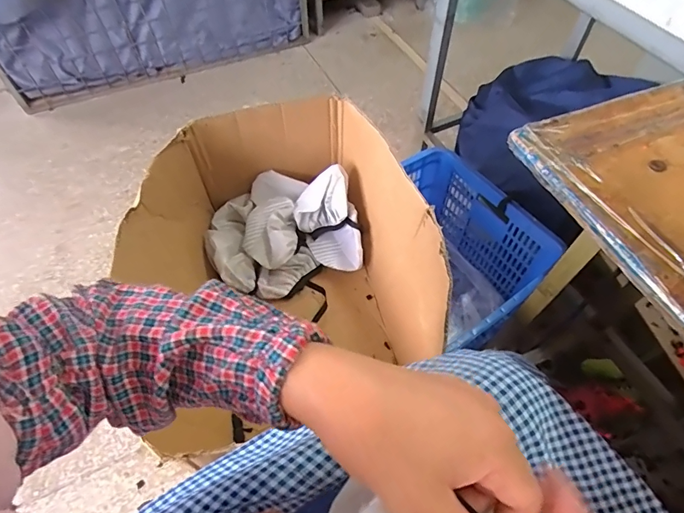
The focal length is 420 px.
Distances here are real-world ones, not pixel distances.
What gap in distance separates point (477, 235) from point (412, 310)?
0.493 meters

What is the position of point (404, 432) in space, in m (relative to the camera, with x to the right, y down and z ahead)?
(0.029, 0.082, 0.198)

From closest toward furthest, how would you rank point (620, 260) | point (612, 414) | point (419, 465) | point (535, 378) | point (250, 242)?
point (419, 465), point (620, 260), point (535, 378), point (250, 242), point (612, 414)

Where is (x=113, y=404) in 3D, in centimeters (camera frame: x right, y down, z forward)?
(-15.0, 9.7, 27.8)

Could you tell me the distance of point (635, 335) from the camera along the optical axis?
110.1 centimetres

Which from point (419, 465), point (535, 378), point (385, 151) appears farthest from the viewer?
point (385, 151)

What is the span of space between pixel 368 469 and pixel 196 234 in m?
0.702

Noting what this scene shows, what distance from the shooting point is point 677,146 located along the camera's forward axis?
0.395m

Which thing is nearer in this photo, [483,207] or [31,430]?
[31,430]

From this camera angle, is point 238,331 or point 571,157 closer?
point 238,331

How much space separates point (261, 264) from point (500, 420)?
25.47 inches

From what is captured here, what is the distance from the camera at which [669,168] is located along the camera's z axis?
37.8 cm

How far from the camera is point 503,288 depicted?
109.3cm

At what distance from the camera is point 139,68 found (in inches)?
69.55

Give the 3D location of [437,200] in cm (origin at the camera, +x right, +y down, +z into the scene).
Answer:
(25.9, -15.3, 114.9)

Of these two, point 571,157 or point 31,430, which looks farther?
point 571,157

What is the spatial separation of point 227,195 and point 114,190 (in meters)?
0.775

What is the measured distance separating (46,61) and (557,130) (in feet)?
6.727

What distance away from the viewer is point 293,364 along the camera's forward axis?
22.0cm

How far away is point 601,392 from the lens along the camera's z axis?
0.947m

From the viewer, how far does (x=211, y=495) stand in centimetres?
32.1

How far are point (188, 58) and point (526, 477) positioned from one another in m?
1.985

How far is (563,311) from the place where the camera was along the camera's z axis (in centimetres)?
79.4
